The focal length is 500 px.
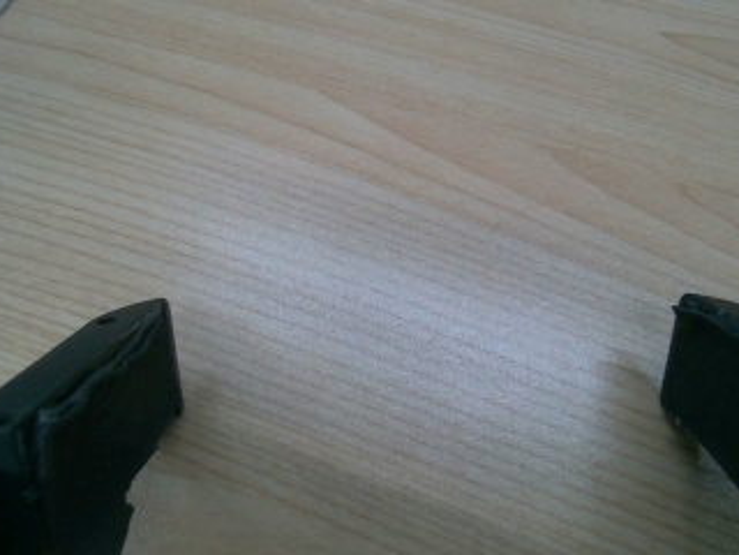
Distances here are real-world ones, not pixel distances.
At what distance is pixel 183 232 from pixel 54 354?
0.178ft

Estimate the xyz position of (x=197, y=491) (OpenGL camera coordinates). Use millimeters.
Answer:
(-30, -37, -88)

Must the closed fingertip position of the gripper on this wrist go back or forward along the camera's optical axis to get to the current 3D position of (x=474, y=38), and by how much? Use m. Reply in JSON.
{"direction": "forward", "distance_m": 0.031}

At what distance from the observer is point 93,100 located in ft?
0.438

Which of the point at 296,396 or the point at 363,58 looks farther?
the point at 363,58

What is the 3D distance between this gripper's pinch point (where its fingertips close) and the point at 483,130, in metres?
0.049

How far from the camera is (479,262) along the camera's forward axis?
0.109 metres

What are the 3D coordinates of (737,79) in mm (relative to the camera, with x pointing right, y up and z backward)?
(100, 54, -134)

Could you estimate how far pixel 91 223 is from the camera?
0.379ft

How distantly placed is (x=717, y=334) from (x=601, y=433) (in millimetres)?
30

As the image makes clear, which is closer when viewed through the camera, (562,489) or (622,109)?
(562,489)

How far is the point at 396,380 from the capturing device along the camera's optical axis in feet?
0.318

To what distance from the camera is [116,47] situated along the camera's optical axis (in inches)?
5.63

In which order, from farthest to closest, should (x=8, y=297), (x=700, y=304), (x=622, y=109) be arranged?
(x=622, y=109)
(x=8, y=297)
(x=700, y=304)

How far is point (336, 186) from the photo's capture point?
4.68 inches

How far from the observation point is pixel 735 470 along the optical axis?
0.070 meters

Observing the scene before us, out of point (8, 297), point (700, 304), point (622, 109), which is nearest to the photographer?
point (700, 304)

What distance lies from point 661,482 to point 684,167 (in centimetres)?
7.5

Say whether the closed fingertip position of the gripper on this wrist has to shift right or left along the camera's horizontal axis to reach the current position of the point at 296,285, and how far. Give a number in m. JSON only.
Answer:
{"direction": "left", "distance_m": 0.026}

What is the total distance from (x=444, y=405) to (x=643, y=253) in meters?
0.057

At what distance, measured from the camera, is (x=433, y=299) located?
105mm

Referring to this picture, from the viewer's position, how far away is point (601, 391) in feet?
0.312

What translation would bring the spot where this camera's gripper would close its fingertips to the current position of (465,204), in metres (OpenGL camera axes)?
(0.011, 0.023, -0.004)

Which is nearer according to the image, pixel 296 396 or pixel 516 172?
pixel 296 396

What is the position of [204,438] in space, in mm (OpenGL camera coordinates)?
(-30, -29, -92)
